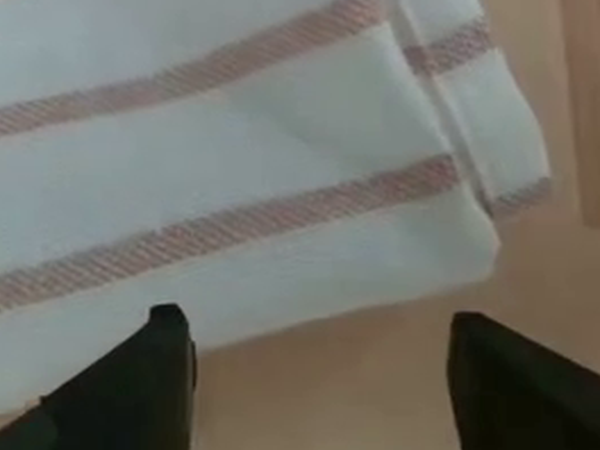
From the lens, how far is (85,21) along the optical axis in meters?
0.158

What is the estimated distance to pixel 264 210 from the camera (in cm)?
16.1

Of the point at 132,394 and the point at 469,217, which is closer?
the point at 132,394

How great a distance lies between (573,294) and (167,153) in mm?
96

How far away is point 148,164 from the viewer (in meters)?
0.159

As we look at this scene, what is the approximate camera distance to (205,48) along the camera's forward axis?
0.157 m

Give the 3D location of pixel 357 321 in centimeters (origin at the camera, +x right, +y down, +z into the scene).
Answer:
(1.3, 2.1, 16.4)

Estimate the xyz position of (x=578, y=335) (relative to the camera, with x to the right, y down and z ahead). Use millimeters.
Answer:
(62, 25, 168)

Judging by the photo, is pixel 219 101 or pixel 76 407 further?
pixel 219 101

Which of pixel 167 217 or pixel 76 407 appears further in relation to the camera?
pixel 167 217

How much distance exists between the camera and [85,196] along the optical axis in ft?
0.517

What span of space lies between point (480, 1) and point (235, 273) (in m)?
0.083

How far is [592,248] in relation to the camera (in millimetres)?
169

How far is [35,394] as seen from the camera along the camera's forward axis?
0.507 feet

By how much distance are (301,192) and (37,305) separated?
2.42 inches

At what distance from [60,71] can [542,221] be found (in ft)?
0.366

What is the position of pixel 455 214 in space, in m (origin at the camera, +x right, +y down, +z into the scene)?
(0.033, -0.002, 0.160)

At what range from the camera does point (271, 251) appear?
160 millimetres

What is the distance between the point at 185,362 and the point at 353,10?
8.6 cm

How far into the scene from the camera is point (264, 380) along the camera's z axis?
0.161 meters

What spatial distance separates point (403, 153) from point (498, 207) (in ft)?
0.085
